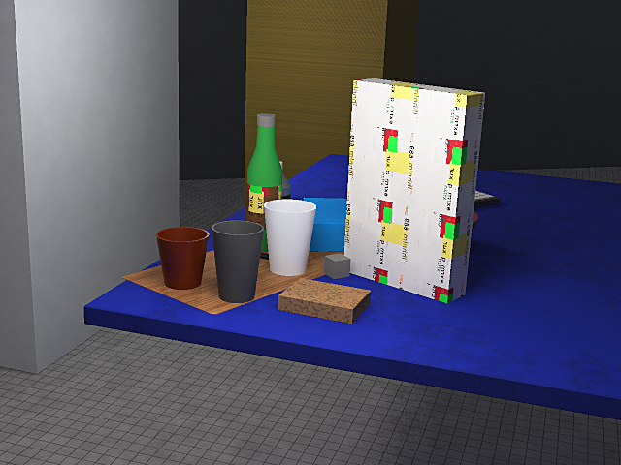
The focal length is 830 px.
Q: please estimate depth for the point at (146, 37)
Roughly is fine.
A: approximately 2.7m
Q: Does the point at (492, 196) or the point at (422, 182) sit farther from the camera?
A: the point at (492, 196)
Q: Guess how far the cup at pixel (182, 256) is from the lens. Roughly is fine.
A: approximately 1.2m
